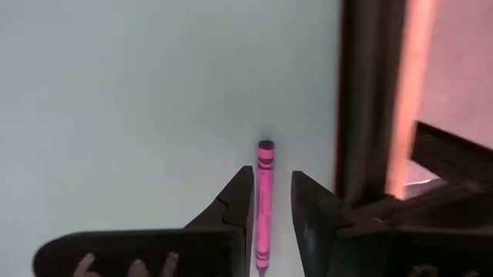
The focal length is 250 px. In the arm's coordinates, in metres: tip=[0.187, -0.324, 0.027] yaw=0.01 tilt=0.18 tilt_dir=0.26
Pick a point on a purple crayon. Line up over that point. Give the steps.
Purple crayon: pixel (266, 145)
Where the gripper would land: (261, 158)
Gap right in the picture ≈ 0.003 m
Gap up in the picture ≈ 0.006 m
Picture right, in the arm's axes = (cos(yaw), sin(yaw)) = (cos(0.01), sin(0.01)) = (1.000, 0.010)
Picture up, in the arm's axes = (-sin(yaw), cos(yaw)) = (-0.010, 1.000)
Move = gap right × picture right + gap up × picture up = 0.003 × (1.000, 0.010) + 0.006 × (-0.010, 1.000) = (0.003, 0.006) m
New position = tip + move = (0.187, -0.324) + (0.003, 0.006) = (0.190, -0.318) m
Distance to move = √(0.003² + 0.006²) = 0.007 m
Lined up before moving (within 0.02 m)? 0.007 < 0.02, so yes
